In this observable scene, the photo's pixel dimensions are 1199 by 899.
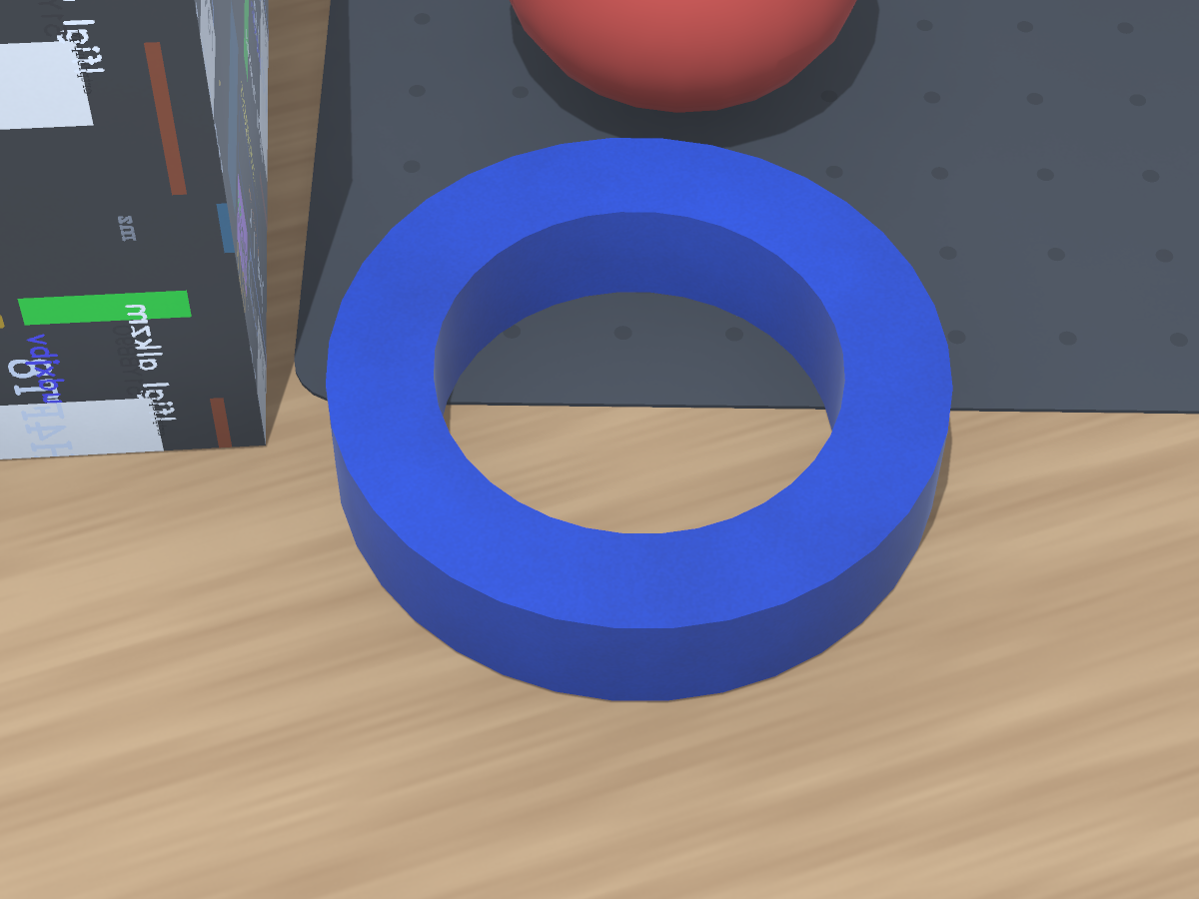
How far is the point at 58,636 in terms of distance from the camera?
1.482 feet

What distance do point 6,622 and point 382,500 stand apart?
7.4 cm

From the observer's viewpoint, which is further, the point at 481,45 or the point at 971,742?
the point at 481,45

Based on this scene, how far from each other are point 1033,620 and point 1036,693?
0.016 meters

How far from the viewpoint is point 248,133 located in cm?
47.5

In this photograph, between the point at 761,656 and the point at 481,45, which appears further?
the point at 481,45

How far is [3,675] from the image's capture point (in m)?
0.447

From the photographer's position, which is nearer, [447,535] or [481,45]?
[447,535]

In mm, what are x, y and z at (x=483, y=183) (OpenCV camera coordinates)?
(-23, -52, 486)

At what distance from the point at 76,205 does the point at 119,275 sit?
19mm

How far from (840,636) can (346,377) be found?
10.2cm

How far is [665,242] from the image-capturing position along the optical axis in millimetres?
488

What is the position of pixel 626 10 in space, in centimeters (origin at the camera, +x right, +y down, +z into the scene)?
(0.5, -8.6, 48.4)

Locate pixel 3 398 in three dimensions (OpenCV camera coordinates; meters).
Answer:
(-0.110, -0.010, 0.459)

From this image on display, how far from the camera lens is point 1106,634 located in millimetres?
455

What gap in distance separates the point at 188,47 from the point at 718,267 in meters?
0.134

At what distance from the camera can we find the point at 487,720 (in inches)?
17.41

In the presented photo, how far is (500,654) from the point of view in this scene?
17.39 inches

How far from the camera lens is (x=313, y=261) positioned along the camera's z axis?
50.5cm

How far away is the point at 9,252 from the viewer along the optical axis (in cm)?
42.8

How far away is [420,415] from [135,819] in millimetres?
88
